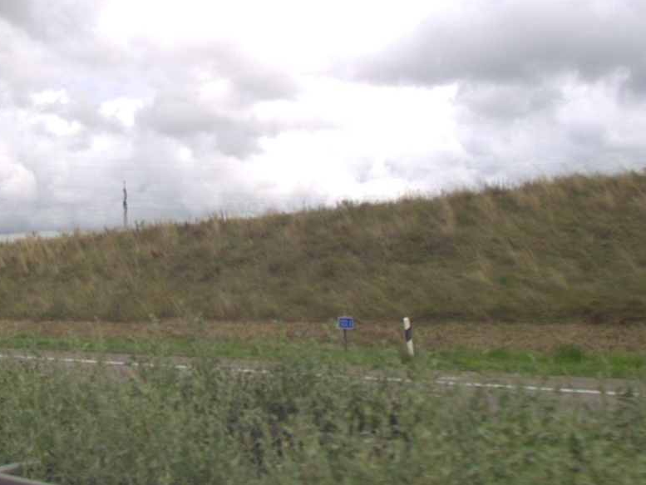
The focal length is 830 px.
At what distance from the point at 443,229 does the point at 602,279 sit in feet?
20.0

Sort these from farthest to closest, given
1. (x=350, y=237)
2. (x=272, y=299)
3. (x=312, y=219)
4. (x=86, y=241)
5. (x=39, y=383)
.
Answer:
1. (x=86, y=241)
2. (x=312, y=219)
3. (x=350, y=237)
4. (x=272, y=299)
5. (x=39, y=383)

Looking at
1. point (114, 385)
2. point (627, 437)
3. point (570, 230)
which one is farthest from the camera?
point (570, 230)

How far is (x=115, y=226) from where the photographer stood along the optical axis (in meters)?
39.8

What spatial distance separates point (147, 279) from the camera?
3313cm

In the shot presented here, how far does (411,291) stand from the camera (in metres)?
25.5

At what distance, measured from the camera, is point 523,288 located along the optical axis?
78.0 feet

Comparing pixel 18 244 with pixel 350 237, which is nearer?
pixel 350 237

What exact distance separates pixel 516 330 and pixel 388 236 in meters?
7.59

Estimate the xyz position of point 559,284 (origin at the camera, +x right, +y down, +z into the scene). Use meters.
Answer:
(6.12, 1.14, 23.26)

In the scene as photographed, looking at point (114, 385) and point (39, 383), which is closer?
point (114, 385)

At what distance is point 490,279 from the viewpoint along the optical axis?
24472 mm

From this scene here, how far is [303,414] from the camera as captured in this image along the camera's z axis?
33.2 ft

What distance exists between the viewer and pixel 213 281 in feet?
102

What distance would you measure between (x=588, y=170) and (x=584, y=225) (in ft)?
9.98

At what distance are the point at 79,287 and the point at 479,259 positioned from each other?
17.5m

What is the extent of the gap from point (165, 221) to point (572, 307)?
20.2m

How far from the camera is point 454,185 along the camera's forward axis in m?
31.2

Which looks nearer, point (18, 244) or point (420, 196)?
point (420, 196)

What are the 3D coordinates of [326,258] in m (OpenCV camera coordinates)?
(0.05, 0.53, 29.15)

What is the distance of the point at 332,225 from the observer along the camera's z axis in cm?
3150

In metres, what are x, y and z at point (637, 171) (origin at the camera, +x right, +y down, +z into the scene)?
(9.30, -2.01, 27.14)

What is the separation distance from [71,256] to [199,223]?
6.50 m
